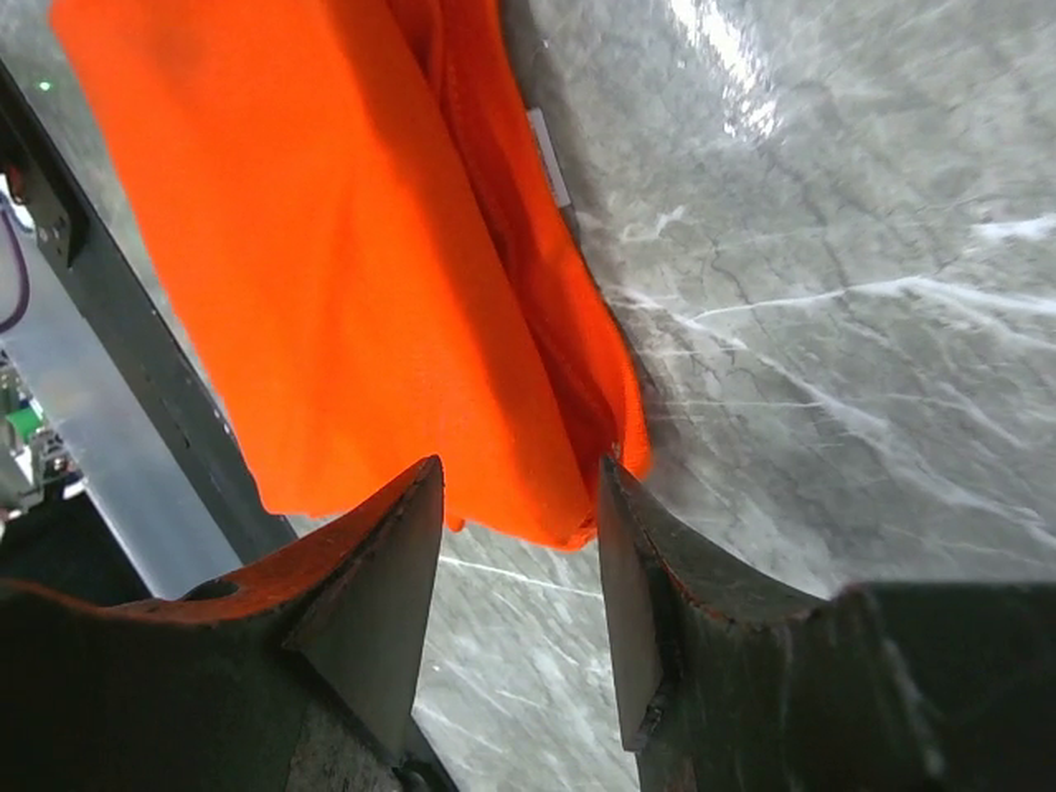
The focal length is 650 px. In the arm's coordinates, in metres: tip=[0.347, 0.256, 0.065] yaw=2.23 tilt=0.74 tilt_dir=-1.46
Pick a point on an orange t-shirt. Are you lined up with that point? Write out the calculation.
Orange t-shirt: pixel (332, 248)
Going straight down, the gripper lands at: (620, 398)
Gap right in the image ≈ -0.074 m
Gap up in the image ≈ 0.036 m
Image right, in the arm's axes = (cos(yaw), sin(yaw)) = (cos(2.23), sin(2.23)) = (-0.612, 0.790)
Image up, in the arm's axes = (-sin(yaw), cos(yaw)) = (-0.790, -0.612)
Move = gap right * image right + gap up * image up = -0.074 * (-0.612, 0.790) + 0.036 * (-0.790, -0.612) = (0.017, -0.080) m
Goal = tip + move = (0.347, 0.256) + (0.017, -0.080) = (0.364, 0.176) m
Distance to move = sqrt(0.017^2 + (-0.080)^2) = 0.082 m
Lined up (within 0.02 m)? 0.082 >= 0.02, so no
